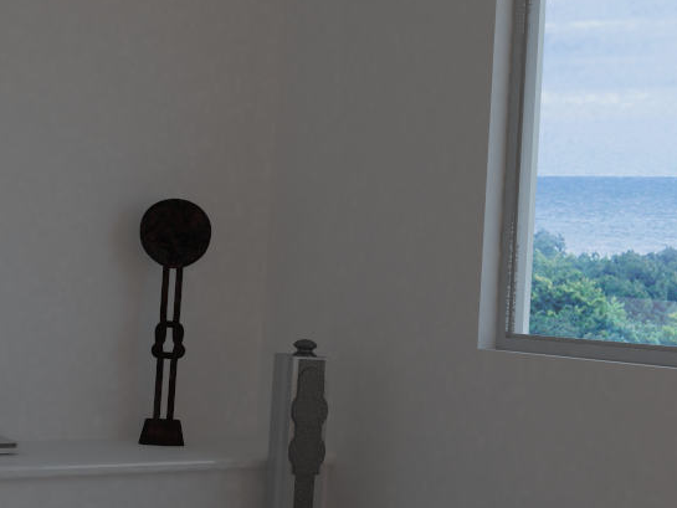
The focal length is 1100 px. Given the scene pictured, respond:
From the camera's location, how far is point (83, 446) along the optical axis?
15.6 feet

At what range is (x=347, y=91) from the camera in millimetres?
5210

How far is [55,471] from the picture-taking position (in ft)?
13.8

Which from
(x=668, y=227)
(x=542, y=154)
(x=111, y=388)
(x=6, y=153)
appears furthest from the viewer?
(x=111, y=388)

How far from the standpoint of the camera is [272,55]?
5.64m

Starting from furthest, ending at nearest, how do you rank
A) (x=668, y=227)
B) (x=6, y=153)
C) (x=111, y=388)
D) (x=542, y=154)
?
(x=111, y=388) > (x=6, y=153) > (x=542, y=154) > (x=668, y=227)

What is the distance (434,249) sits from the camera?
184 inches

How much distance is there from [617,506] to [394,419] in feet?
3.85

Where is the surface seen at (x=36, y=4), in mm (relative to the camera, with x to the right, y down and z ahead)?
(-1346, -1115, 4831)

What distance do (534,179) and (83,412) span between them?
2.26 meters

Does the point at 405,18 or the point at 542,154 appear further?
the point at 405,18

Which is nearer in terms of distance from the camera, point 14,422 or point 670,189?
point 670,189

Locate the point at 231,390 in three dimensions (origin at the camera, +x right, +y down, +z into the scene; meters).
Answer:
(-0.54, 0.68, 5.49)

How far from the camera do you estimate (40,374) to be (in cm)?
485

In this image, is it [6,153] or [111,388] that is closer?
[6,153]

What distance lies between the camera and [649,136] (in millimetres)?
4044

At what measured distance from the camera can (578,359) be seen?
13.3 ft

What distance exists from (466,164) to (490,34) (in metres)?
0.53

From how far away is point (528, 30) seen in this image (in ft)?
14.8

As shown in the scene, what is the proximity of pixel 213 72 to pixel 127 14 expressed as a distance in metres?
0.53

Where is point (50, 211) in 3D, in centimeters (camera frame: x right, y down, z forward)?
(-130, -19, 487)

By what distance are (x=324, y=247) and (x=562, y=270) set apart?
4.35 ft

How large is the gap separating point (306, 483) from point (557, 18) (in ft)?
7.04
